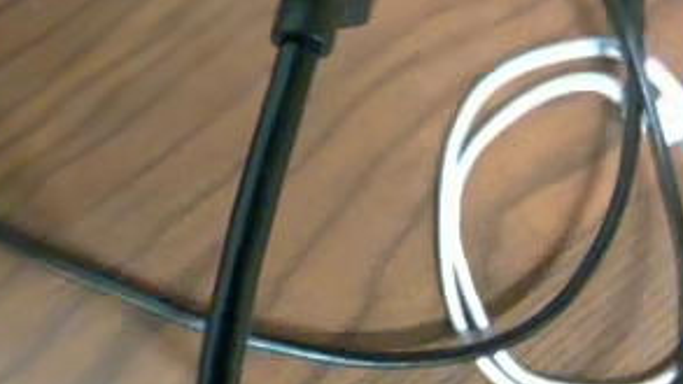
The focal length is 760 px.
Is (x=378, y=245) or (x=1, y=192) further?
(x=378, y=245)

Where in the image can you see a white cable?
[453, 212]

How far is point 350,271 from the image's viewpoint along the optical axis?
21.4 centimetres

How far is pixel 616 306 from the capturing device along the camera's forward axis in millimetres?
254

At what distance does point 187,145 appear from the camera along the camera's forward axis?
0.196 meters

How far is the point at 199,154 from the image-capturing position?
0.197 meters

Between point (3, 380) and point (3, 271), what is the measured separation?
0.027 metres

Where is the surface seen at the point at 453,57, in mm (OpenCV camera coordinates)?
(31, -40, 236)

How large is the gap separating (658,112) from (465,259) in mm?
86

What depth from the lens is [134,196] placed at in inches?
7.40

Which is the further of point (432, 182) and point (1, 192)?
point (432, 182)

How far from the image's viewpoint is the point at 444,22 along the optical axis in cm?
23.6

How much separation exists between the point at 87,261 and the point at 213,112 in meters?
0.052

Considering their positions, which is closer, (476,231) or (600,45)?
(476,231)

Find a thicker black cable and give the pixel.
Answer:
(255, 208)

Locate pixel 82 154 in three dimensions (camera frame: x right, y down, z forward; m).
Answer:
(-0.065, -0.010, 0.183)

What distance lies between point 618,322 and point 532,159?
0.192 ft

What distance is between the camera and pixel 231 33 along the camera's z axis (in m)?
0.205

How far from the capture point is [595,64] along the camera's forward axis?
259mm
